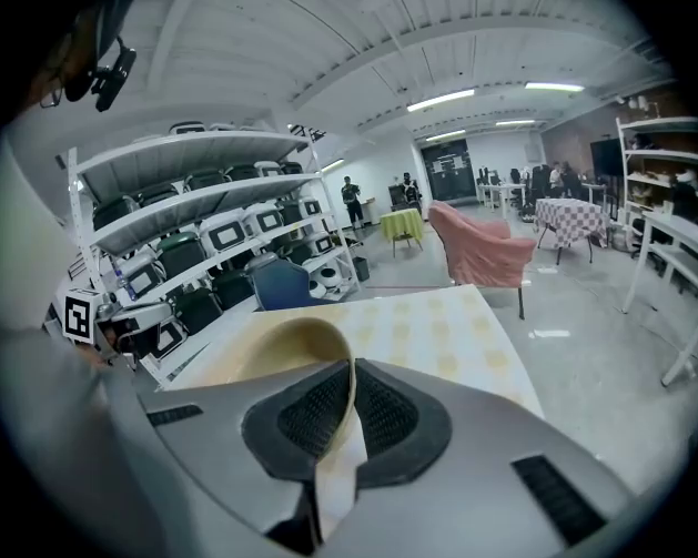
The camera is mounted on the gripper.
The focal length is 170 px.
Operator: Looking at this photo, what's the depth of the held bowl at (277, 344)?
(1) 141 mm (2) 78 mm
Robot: 1
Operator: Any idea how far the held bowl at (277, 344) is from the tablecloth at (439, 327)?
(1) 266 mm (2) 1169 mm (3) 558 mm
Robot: 1
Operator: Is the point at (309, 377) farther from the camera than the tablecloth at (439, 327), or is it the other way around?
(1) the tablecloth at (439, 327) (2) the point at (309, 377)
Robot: 1
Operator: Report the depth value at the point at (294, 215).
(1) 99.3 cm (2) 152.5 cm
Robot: 2
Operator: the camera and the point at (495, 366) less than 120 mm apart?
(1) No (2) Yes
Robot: 1
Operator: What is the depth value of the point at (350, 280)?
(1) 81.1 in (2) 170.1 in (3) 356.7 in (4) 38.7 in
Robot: 1
